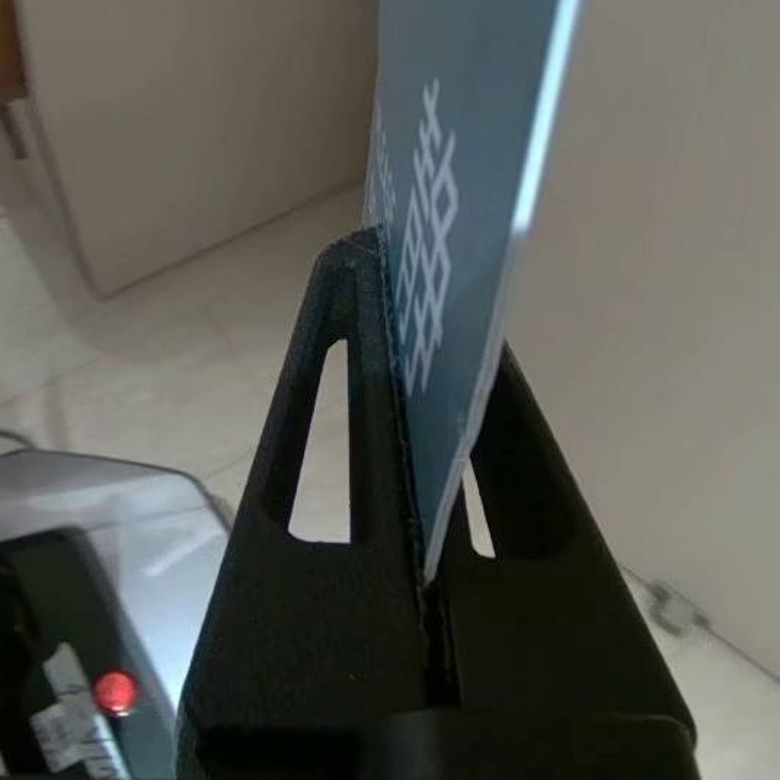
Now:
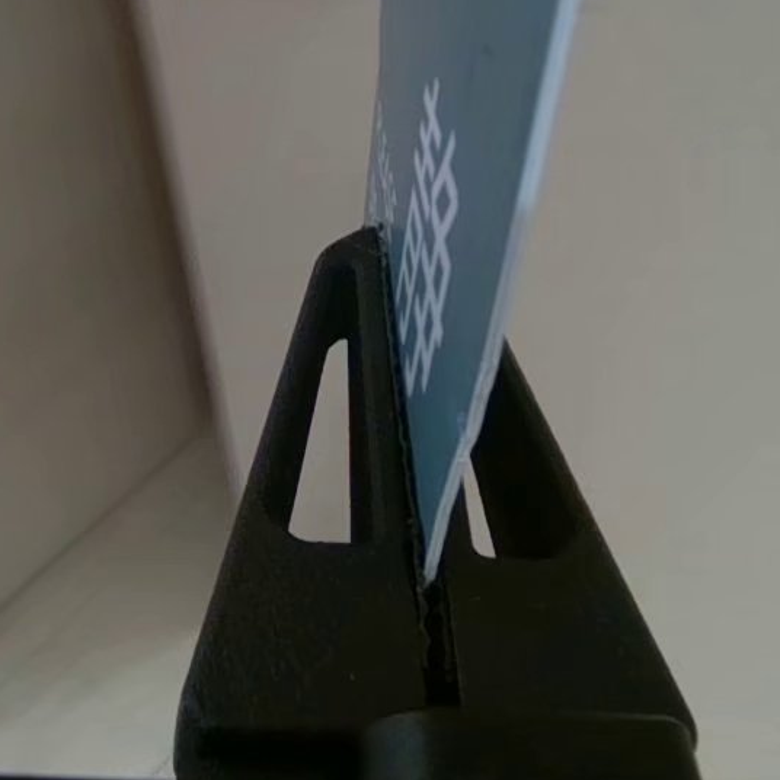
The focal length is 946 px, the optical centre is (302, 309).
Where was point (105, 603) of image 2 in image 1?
[262, 289]
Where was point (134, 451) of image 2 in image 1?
[323, 162]
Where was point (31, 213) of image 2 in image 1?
out of view
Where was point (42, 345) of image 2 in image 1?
[274, 6]
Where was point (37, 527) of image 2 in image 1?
[218, 200]
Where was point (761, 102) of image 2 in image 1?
out of view
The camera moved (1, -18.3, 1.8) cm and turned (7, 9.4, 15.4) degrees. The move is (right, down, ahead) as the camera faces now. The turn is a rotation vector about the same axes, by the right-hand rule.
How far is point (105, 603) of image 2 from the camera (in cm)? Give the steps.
Same point in image 1: (262, 289)
Lens distortion: small
Without the rotation = (262, 289) rotated by (-7, -9.4, -15.4) degrees = (117, 437)
Parallax in y = 437 - 603 = -166 px
Pixels from centre = 437 - 309 = 128 px
Depth = (focal length * move down - pixels from centre * move ahead) / parallax = (946 * (-18.3) - 128 * 1.8) / (-166) = (-17311.8 - 230.4) / (-166) = -17542.2 / (-166) = 105.7 cm
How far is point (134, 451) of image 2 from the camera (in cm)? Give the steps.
Same point in image 1: (323, 162)
Lens distortion: small
Without the rotation = (323, 162) rotated by (-7, -9.4, -15.4) degrees = (145, 297)
Parallax in y = 297 - 451 = -154 px
Pixels from centre = 297 - 309 = -12 px
Depth = (focal length * move down - pixels from centre * move ahead) / parallax = (946 * (-18.3) - (-12) * 1.8) / (-154) = (-17311.8 - (-21.6)) / (-154) = -17290.2 / (-154) = 112.3 cm
